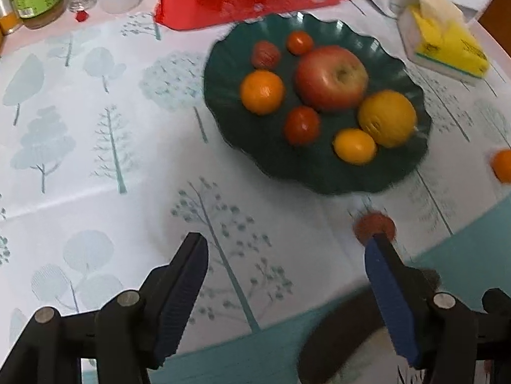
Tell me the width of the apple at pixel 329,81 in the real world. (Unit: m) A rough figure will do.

0.07 meters

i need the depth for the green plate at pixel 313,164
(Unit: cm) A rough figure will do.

27 centimeters

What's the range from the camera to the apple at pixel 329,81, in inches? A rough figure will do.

10 inches

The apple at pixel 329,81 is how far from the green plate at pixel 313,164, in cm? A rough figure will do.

7 centimeters

